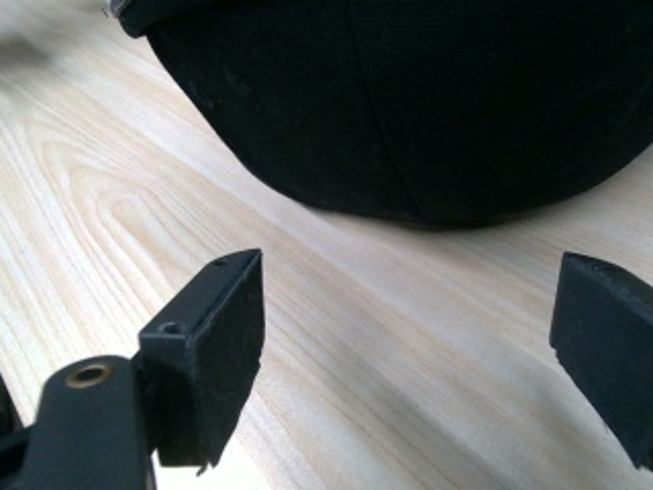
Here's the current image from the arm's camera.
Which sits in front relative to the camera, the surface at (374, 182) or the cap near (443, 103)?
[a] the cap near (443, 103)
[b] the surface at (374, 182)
a
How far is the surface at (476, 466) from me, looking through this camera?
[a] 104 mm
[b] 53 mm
a
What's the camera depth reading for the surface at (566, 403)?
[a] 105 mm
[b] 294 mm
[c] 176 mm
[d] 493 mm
a
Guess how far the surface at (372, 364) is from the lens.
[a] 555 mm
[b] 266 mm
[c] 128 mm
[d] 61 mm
c
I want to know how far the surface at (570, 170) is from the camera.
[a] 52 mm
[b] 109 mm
b
